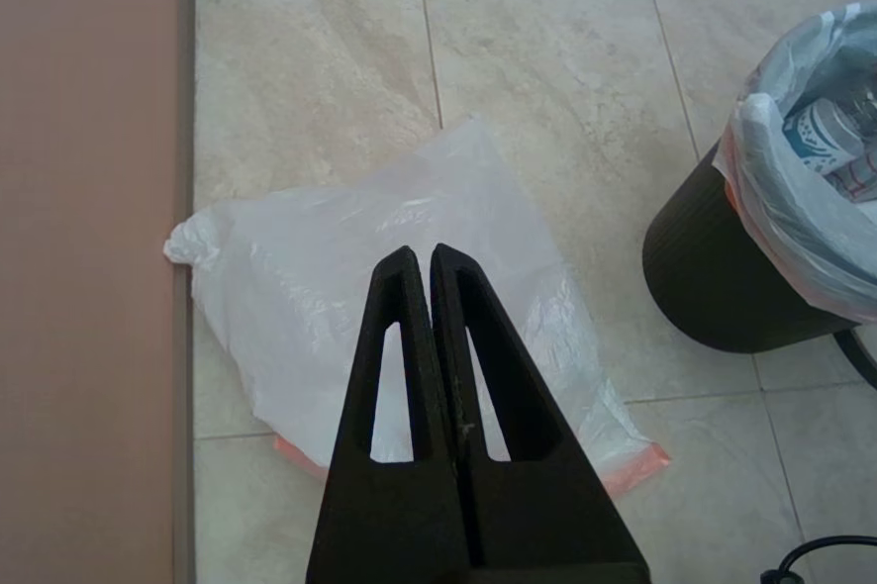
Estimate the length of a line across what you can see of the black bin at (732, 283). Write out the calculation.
Real size ≈ 18.0 cm
Opposite edges: (668, 200), (781, 346)
Apparent size = √((781 − 668)² + (346 − 200)²) = 185 px
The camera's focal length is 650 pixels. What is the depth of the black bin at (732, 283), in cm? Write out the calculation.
Distance = focal length × real size / apparent size = 650 × 18.0 / 185 = 63.2 cm
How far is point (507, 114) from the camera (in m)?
0.809
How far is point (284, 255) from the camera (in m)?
0.576
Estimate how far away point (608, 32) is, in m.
0.861
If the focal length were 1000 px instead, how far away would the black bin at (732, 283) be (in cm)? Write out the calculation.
Distance = focal length × real size / apparent size = 1000 × 18.0 / 185 = 97.3 cm
